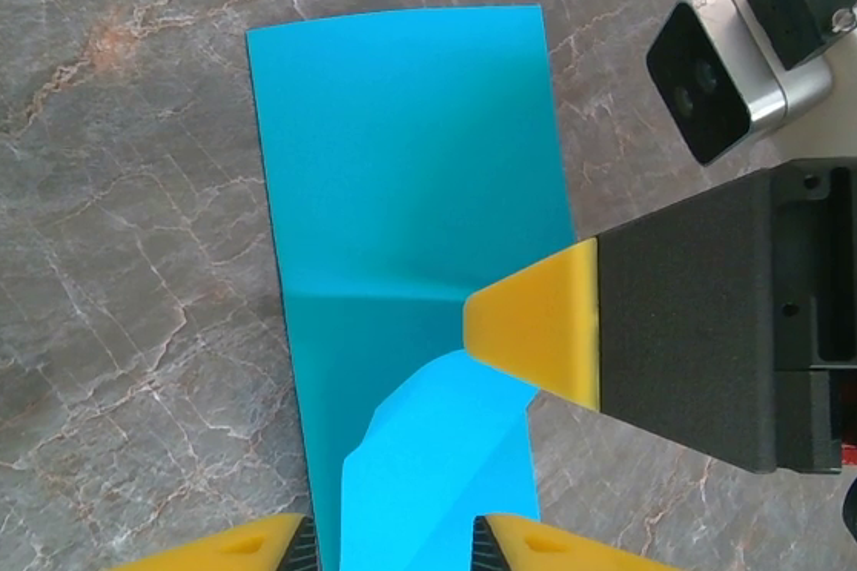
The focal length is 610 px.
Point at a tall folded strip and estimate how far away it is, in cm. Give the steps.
Location: (401, 194)
Opposite edges: (392, 12), (468, 561)
Apparent size = √((468 - 392)² + (561 - 12)²) = 554 px
Physical size ≈ 18.8 cm
Distance from the camera = focal length · physical size / apparent size = 610 · 18.8 / 554 = 20.7 cm
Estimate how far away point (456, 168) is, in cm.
19.6
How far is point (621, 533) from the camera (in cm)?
26.1
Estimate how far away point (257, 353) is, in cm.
17.6
